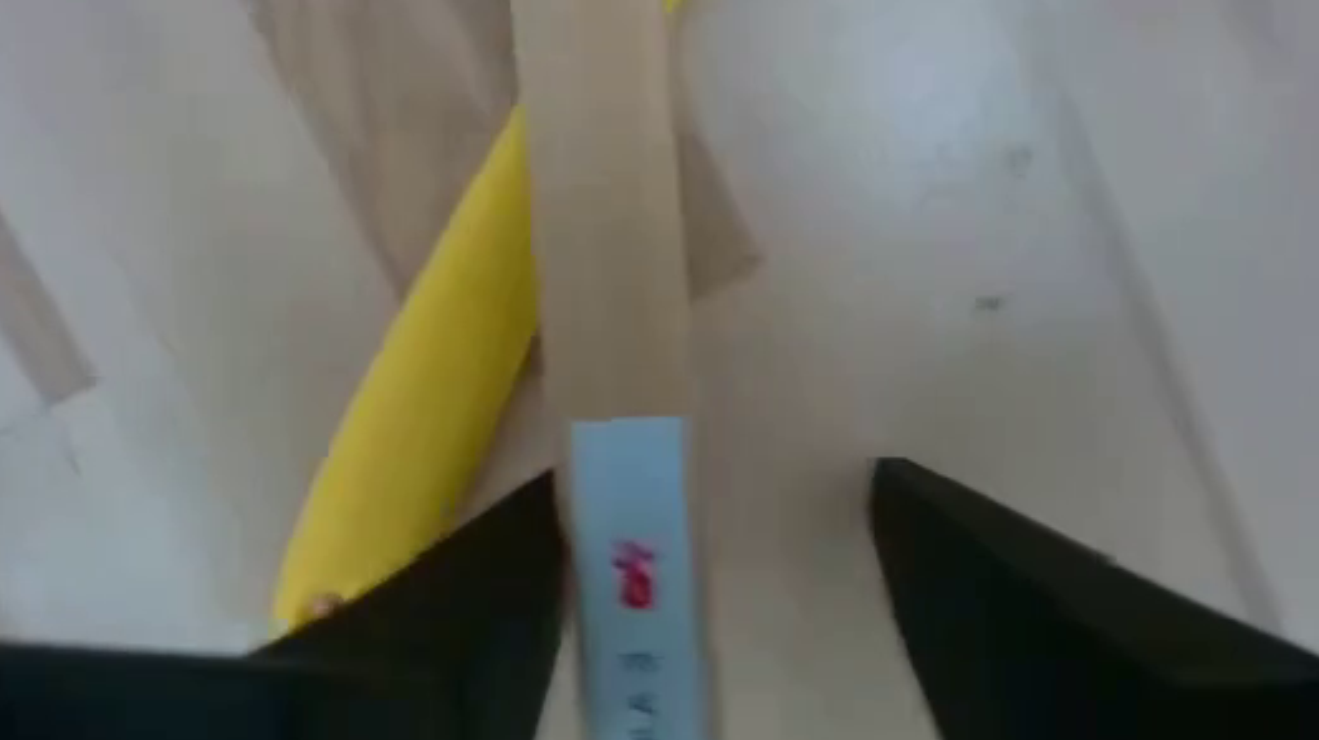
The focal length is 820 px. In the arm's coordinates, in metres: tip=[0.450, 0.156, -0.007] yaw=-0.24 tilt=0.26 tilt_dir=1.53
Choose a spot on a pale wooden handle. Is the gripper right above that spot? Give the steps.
Pale wooden handle: pixel (597, 271)
Going straight down, the gripper lands at: (729, 482)
Error right in the image ≈ -0.014 m
Error up in the image ≈ 0.029 m
Image right, in the arm's axes = (cos(yaw), sin(yaw)) = (cos(-0.24), sin(-0.24)) = (0.971, -0.238)
Image up, in the arm's axes = (-sin(yaw), cos(yaw)) = (0.238, 0.971)
Move = error right × image right + error up × image up = -0.014 × (0.971, -0.238) + 0.029 × (0.238, 0.971) = (-0.007, 0.031) m
Target = tip + move = (0.450, 0.156) + (-0.007, 0.031) = (0.443, 0.187) m
Distance to move = √((-0.007)² + 0.031²) = 0.032 m
Lined up (within 0.02 m)? 0.032 ≥ 0.02, so no
